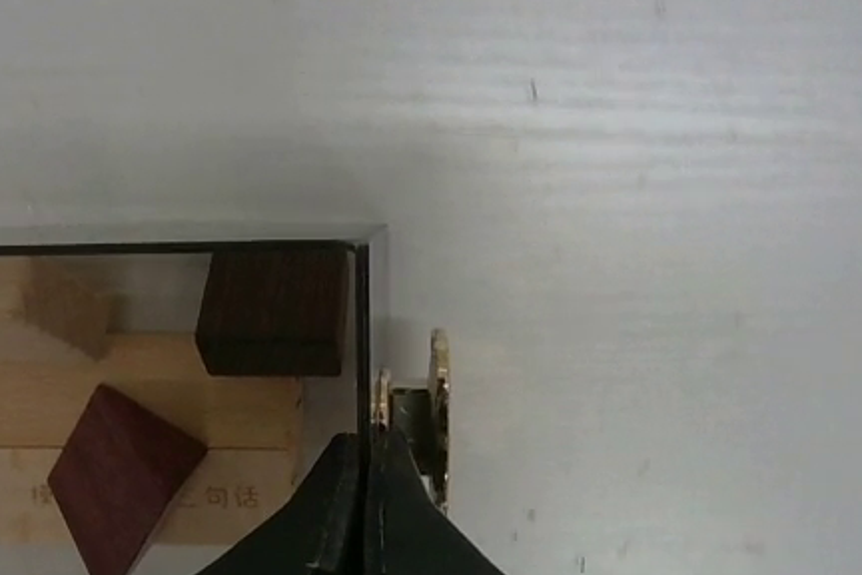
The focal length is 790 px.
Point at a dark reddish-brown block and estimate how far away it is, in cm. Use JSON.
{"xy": [122, 466], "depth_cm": 17.5}
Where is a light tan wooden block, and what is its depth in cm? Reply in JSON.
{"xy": [16, 310], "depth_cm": 16.7}
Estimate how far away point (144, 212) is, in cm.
18.7
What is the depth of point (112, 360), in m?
0.182
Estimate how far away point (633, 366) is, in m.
0.192
